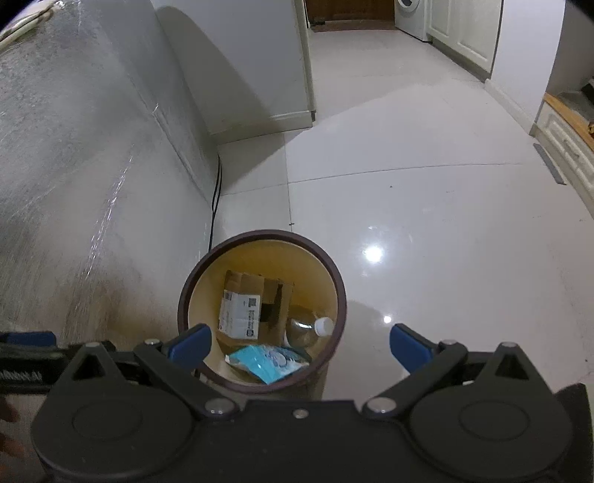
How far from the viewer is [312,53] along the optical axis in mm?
1489

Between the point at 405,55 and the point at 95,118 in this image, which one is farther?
the point at 405,55

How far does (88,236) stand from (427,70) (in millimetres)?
1766

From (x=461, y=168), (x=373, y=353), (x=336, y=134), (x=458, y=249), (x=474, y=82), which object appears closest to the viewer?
(x=373, y=353)

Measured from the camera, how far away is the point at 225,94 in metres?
0.83

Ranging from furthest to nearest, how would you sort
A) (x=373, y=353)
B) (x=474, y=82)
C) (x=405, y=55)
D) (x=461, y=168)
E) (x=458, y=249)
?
(x=405, y=55)
(x=474, y=82)
(x=461, y=168)
(x=458, y=249)
(x=373, y=353)

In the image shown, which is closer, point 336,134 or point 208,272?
point 208,272

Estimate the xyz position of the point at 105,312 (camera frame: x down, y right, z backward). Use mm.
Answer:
(81, -297, -330)

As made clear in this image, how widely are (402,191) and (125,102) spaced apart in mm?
753

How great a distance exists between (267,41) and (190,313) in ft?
2.75

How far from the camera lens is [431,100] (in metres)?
1.05

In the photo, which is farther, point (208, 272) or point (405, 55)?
point (405, 55)

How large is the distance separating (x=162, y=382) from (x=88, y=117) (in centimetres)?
45.6

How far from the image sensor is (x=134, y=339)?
386 millimetres

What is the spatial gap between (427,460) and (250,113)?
1069 mm

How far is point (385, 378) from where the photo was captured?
530 mm

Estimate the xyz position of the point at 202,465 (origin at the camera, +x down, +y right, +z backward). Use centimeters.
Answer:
(3.7, -1.8, -3.6)

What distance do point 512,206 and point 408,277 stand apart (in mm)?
482

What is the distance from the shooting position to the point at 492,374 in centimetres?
6.3

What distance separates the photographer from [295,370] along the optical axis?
404mm

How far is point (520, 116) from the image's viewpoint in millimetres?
906

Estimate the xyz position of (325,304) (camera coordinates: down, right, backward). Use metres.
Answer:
(0.074, 0.033, -0.430)

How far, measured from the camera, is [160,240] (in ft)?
1.67
